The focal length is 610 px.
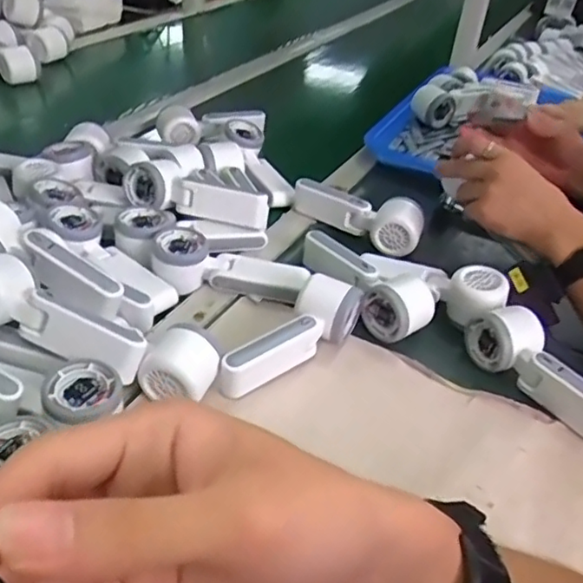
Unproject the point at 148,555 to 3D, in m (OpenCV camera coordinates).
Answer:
(-0.037, 0.068, 0.157)

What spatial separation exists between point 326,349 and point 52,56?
837mm

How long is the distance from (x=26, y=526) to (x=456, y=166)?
62.0 centimetres

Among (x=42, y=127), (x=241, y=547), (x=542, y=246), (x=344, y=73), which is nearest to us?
(x=241, y=547)

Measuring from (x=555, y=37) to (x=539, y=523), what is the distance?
1.247 meters

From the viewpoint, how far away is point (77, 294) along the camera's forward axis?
21.86 inches

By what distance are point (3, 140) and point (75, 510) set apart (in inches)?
42.13

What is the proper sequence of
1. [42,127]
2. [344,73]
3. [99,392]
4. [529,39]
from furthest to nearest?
[344,73], [529,39], [42,127], [99,392]

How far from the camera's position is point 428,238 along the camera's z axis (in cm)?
84.6

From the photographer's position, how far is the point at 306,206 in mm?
769

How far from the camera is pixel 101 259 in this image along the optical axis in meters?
0.639

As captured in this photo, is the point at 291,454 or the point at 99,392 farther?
the point at 99,392

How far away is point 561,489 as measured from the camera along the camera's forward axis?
51.1 cm

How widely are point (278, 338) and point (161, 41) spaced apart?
1.220m

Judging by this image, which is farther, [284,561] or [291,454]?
[291,454]

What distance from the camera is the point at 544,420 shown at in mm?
556

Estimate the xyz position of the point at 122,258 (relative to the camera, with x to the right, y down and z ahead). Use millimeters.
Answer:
(-178, -35, 644)

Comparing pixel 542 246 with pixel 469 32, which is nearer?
pixel 542 246

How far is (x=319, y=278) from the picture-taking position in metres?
0.609

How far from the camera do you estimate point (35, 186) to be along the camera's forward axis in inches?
26.57

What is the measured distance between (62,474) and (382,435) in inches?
15.44

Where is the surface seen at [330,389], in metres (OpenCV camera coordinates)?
(0.036, 0.090, 0.564)

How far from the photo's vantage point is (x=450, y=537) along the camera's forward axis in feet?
0.793
